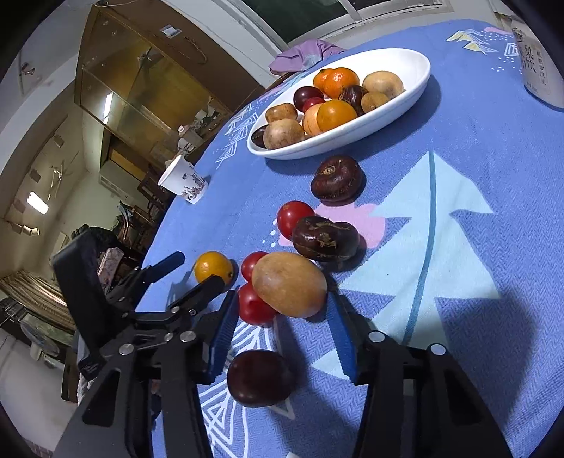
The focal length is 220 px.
Can you tell me which is farther away, the surface at [140, 304] or the surface at [138, 192]? Answer in a sentence.
Answer:
Comparing the surface at [138, 192] and the surface at [140, 304], the more distant object is the surface at [138, 192].
What's the camera depth reading for the surface at [176, 216]? (in inches) Answer in a sentence.
Answer:
The camera is separated from the surface at [176, 216] by 16.9 in.
Taking depth into account, what's the distance between the surface at [176, 216] and the surface at [186, 356]? (in inches) Answer in a sentence.
Answer:
The segment joining the surface at [176, 216] and the surface at [186, 356] has a length of 16.7 in.
